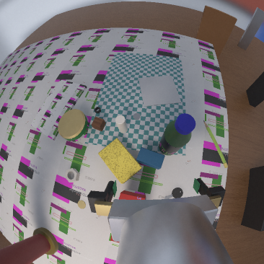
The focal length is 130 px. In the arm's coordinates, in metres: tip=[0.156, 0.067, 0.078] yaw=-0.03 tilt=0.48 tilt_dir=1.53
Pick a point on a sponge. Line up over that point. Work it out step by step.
Sponge: pixel (120, 161)
Going straight down, the gripper lands at: (149, 182)
Gap right in the image ~ -0.065 m
Gap up in the image ~ 0.046 m
Image right, in the arm's axes = (cos(yaw), sin(yaw)) = (cos(-0.03), sin(-0.03)) = (1.000, -0.030)
Image up, in the arm's axes = (-sin(yaw), cos(yaw)) = (0.030, 1.000)
Move = gap right * image right + gap up * image up = -0.065 * (1.000, -0.030) + 0.046 * (0.030, 1.000) = (-0.064, 0.048) m
New position = tip + move = (0.156, 0.067) + (-0.064, 0.048) = (0.092, 0.115) m
Length of the move = sqrt((-0.064)**2 + 0.048**2) = 0.080 m
Lined up before moving (within 0.02 m)? 0.080 >= 0.02, so no
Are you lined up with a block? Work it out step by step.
Block: pixel (150, 158)
Going straight down, the gripper lands at: (149, 182)
Gap right in the image ~ -0.001 m
Gap up in the image ~ 0.051 m
Image right, in the arm's axes = (cos(yaw), sin(yaw)) = (cos(-0.03), sin(-0.03)) = (1.000, -0.030)
Image up, in the arm's axes = (-sin(yaw), cos(yaw)) = (0.030, 1.000)
Move = gap right * image right + gap up * image up = -0.001 * (1.000, -0.030) + 0.051 * (0.030, 1.000) = (0.001, 0.051) m
New position = tip + move = (0.156, 0.067) + (0.001, 0.051) = (0.157, 0.118) m
Length of the move = sqrt(0.001**2 + 0.051**2) = 0.051 m
Lined up (within 0.02 m)? 0.051 >= 0.02, so no
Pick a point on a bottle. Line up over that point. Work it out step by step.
Bottle: pixel (177, 135)
Going straight down, the gripper lands at: (149, 182)
Gap right in the image ~ 0.038 m
Gap up in the image ~ 0.074 m
Image right, in the arm's axes = (cos(yaw), sin(yaw)) = (cos(-0.03), sin(-0.03)) = (1.000, -0.030)
Image up, in the arm's axes = (-sin(yaw), cos(yaw)) = (0.030, 1.000)
Move = gap right * image right + gap up * image up = 0.038 * (1.000, -0.030) + 0.074 * (0.030, 1.000) = (0.040, 0.073) m
New position = tip + move = (0.156, 0.067) + (0.040, 0.073) = (0.196, 0.140) m
Length of the move = sqrt(0.040**2 + 0.073**2) = 0.083 m
Lined up before moving (within 0.02 m)? 0.083 >= 0.02, so no
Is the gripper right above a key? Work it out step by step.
Key: pixel (175, 193)
Going straight down, the gripper lands at: (149, 182)
Gap right in the image ~ 0.060 m
Gap up in the image ~ -0.029 m
Image right, in the arm's axes = (cos(yaw), sin(yaw)) = (cos(-0.03), sin(-0.03)) = (1.000, -0.030)
Image up, in the arm's axes = (-sin(yaw), cos(yaw)) = (0.030, 1.000)
Move = gap right * image right + gap up * image up = 0.060 * (1.000, -0.030) + (-0.029) * (0.030, 1.000) = (0.059, -0.031) m
New position = tip + move = (0.156, 0.067) + (0.059, -0.031) = (0.215, 0.036) m
Length of the move = sqrt(0.059**2 + (-0.031)**2) = 0.067 m
Lined up (within 0.02 m)? 0.067 >= 0.02, so no
